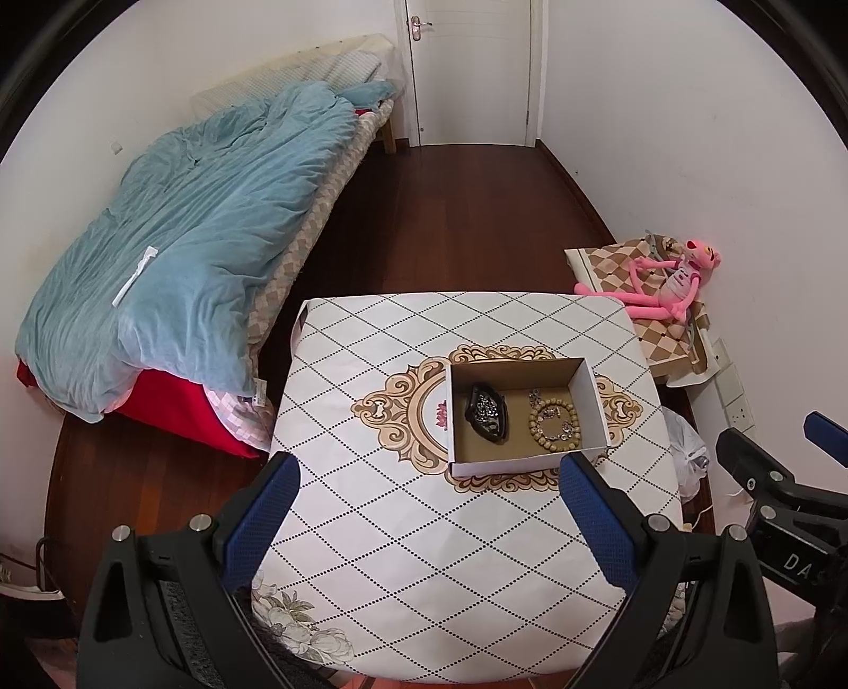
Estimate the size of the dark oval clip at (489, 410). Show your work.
True span ≈ 6.3 cm
Edge pixels: (481, 437), (495, 391)
Apparent span = √((495 - 481)² + (437 - 391)²) = 48 px
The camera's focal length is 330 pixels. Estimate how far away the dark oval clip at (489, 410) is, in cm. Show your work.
Depth = focal length × true span / apparent span = 330 × 6.3 / 48 = 43.3 cm
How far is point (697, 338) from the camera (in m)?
0.680
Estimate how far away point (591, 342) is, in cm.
47.1
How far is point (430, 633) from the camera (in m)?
0.272
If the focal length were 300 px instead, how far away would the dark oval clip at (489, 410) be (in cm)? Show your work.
Depth = focal length × true span / apparent span = 300 × 6.3 / 48 = 39.4 cm
